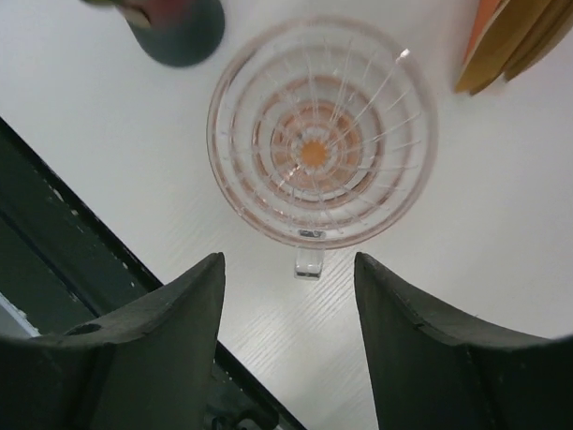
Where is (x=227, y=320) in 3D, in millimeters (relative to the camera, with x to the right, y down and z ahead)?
(-62, 111, 383)

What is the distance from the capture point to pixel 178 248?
38.1 centimetres

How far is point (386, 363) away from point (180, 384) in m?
0.054

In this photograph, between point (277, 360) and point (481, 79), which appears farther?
point (277, 360)

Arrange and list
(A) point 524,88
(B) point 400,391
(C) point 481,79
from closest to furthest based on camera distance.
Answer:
(B) point 400,391
(C) point 481,79
(A) point 524,88

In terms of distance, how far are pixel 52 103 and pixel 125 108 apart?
0.253ft

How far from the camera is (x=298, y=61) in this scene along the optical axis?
0.339 m

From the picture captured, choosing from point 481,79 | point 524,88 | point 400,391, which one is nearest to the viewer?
point 400,391

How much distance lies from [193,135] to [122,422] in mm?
337

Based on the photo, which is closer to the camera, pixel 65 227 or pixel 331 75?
pixel 331 75

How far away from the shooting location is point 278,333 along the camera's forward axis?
382 millimetres

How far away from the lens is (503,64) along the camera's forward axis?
309 mm

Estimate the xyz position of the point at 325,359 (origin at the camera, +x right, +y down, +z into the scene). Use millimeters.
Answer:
(41, 151, 381)

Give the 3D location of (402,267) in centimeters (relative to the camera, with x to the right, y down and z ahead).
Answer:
(11.8, 5.3, 37.1)

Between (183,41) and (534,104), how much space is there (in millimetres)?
343

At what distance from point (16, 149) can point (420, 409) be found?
0.446 m

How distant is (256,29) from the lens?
364 millimetres

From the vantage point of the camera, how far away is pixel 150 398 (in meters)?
0.070

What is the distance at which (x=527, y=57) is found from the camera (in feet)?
1.044

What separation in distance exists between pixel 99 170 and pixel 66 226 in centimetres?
6.7

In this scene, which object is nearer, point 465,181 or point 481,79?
point 481,79

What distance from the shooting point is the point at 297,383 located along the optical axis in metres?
0.384

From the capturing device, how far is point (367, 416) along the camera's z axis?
38.3 cm
